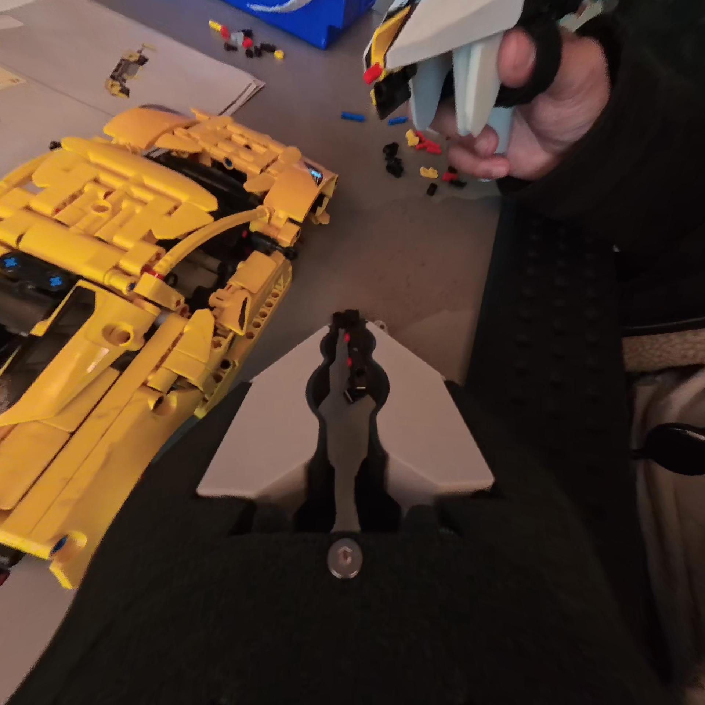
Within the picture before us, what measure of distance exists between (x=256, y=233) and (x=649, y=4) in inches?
51.25

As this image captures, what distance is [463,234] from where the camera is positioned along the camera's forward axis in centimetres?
26.4

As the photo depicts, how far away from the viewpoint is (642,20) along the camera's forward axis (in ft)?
2.499

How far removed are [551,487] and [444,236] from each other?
236mm

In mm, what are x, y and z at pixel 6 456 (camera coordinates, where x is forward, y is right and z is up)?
(91, -106, -32)

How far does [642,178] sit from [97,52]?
1.482 feet

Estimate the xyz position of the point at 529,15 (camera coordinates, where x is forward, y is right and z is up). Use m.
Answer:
(0.130, 0.078, 0.148)

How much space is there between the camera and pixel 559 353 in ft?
0.651

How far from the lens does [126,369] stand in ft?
0.367

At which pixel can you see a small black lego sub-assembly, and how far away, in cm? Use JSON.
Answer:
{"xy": [353, 354], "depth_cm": 17.3}

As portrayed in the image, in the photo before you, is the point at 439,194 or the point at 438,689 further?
the point at 439,194

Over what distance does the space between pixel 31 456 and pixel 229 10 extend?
19.03 inches

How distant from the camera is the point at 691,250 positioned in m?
0.232

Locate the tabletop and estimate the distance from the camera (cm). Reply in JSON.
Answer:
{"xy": [400, 244], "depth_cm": 24.1}

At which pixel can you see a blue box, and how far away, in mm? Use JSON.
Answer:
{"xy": [305, 19], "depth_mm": 323}

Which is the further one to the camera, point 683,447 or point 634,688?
point 683,447

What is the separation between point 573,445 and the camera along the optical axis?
0.556 ft

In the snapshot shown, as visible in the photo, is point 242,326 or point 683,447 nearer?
point 242,326

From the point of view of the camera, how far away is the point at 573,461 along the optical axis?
0.165 m

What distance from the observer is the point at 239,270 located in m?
0.149
